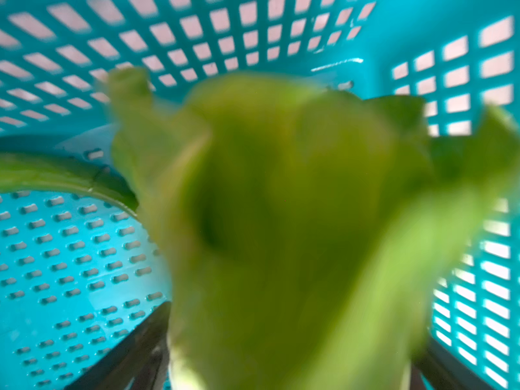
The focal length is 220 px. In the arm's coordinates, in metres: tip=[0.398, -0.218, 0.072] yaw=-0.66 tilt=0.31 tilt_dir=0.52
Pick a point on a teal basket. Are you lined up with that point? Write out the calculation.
Teal basket: pixel (66, 275)
Going straight down, the gripper lands at: (264, 253)
Offset right in the picture ~ -0.128 m
Offset up in the picture ~ -0.007 m
Picture right, in the arm's axes = (cos(yaw), sin(yaw)) = (cos(-0.66), sin(-0.66)) = (0.790, -0.613)
Picture up, in the arm's axes = (-sin(yaw), cos(yaw)) = (0.613, 0.790)
Move = offset right * picture right + offset up * picture up = -0.128 * (0.790, -0.613) + (-0.007) * (0.613, 0.790) = (-0.105, 0.073) m
Goal = tip + move = (0.398, -0.218) + (-0.105, 0.073) = (0.293, -0.145) m
Distance to move = sqrt((-0.105)**2 + 0.073**2) = 0.128 m
Lined up (within 0.02 m)? 0.128 >= 0.02, so no
